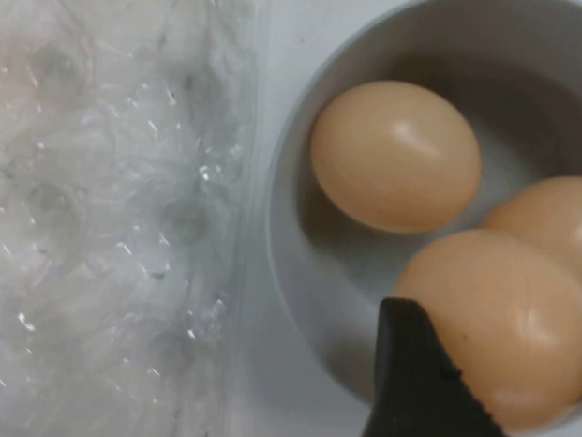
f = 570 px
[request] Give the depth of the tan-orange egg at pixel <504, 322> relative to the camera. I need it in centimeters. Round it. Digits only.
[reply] 11
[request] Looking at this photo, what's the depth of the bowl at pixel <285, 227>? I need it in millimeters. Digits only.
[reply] 178
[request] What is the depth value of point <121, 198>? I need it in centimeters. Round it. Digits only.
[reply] 22
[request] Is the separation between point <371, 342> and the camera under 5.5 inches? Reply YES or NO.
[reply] NO
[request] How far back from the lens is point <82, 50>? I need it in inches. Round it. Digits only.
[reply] 8
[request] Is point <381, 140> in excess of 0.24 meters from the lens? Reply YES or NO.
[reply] NO
